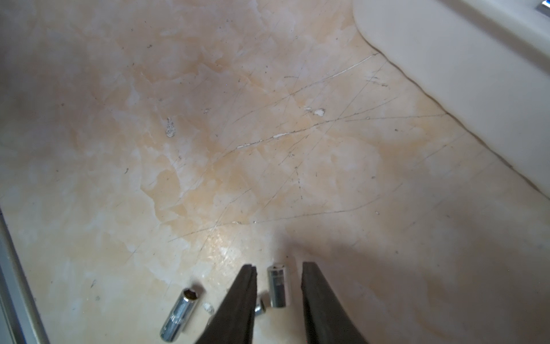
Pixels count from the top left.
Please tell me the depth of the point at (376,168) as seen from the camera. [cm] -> about 12.5 centimetres
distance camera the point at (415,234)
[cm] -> about 11.4 centimetres
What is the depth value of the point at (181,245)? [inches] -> about 5.4 inches
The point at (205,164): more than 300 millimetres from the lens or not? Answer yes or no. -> no
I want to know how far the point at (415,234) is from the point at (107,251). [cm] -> about 21.3 centimetres
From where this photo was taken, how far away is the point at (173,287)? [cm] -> about 13.1 centimetres
